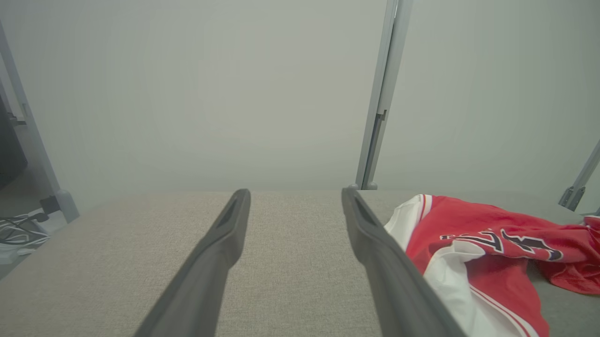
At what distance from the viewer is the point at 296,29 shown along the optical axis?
23.64 inches

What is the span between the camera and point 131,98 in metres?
0.614

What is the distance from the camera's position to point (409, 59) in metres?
0.674

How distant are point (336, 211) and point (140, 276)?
0.304 m

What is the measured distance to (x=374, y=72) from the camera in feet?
2.208

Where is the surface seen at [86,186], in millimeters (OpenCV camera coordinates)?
(-670, 26, 700)

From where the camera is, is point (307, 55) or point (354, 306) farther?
point (307, 55)

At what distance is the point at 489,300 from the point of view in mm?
223

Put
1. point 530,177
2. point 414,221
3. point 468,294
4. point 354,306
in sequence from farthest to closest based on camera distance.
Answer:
point 530,177
point 414,221
point 354,306
point 468,294

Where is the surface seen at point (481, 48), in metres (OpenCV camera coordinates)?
(0.555, -0.397, 0.672)

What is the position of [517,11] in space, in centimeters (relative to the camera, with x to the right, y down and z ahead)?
(64.6, -49.5, 63.1)

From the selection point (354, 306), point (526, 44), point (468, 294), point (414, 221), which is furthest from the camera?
point (526, 44)

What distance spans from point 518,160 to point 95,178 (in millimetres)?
1493

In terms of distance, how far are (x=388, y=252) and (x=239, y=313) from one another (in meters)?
0.221

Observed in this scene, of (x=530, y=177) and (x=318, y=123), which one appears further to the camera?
(x=530, y=177)

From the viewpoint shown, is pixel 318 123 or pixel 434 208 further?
pixel 318 123

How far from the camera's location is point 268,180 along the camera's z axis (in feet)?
2.555

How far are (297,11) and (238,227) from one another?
67.3 centimetres

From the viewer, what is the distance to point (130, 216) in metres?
0.390

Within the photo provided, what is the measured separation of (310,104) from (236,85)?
0.218 metres

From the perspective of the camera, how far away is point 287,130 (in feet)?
2.343

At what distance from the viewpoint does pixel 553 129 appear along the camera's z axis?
2.655ft

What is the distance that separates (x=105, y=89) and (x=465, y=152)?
3.799ft
